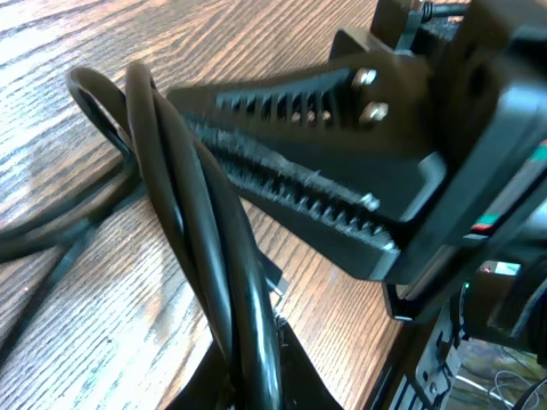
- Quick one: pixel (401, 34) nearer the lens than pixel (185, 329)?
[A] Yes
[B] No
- [A] Yes
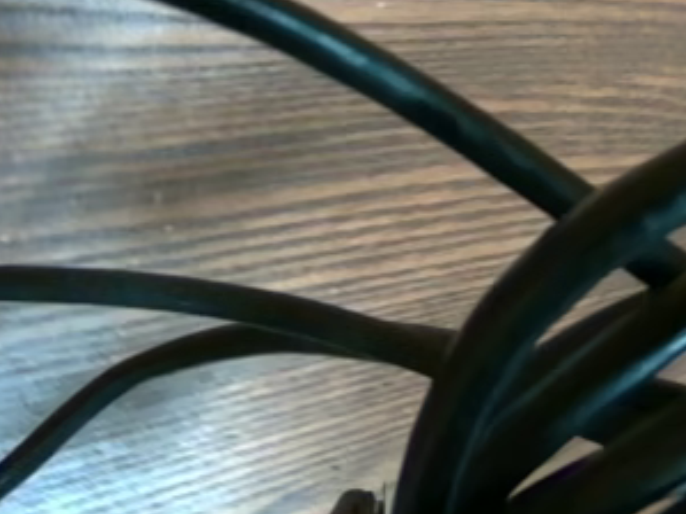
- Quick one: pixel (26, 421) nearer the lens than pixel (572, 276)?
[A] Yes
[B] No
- [B] No
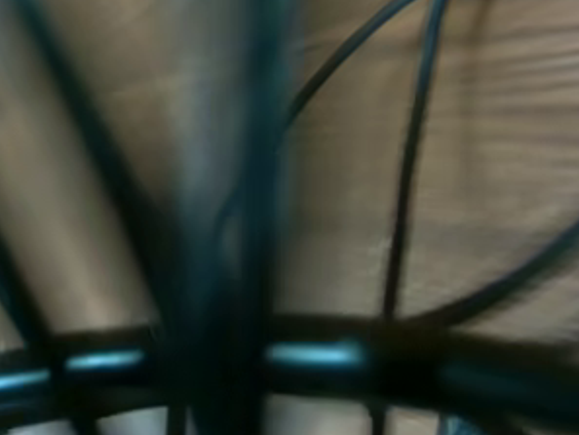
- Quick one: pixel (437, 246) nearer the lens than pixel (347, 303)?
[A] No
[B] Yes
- [B] Yes
